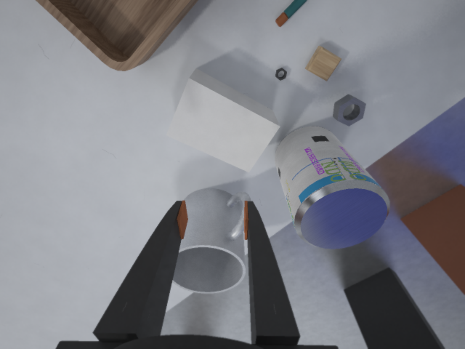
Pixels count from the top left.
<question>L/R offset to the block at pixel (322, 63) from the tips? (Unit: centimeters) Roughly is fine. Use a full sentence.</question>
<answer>Relative to the jaws, the side-to-side position of the block at pixel (322, 63) is 9 cm to the right.</answer>
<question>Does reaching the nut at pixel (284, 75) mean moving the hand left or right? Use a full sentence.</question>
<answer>With the gripper as reference, the nut at pixel (284, 75) sits to the right.</answer>
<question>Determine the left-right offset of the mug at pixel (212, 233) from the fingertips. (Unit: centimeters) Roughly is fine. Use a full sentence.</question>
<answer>Measured sideways from the fingers, the position of the mug at pixel (212, 233) is 1 cm to the left.</answer>
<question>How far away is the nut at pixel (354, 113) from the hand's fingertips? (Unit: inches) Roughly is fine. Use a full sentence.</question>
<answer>The separation between the fingertips and the nut at pixel (354, 113) measures 7 in.</answer>
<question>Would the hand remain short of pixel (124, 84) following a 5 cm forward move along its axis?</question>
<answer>Yes.</answer>
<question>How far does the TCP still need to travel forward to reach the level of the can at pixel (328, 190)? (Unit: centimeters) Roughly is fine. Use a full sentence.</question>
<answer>The can at pixel (328, 190) lies ahead of the gripper tips, along the gripper axis, by 2 cm.</answer>
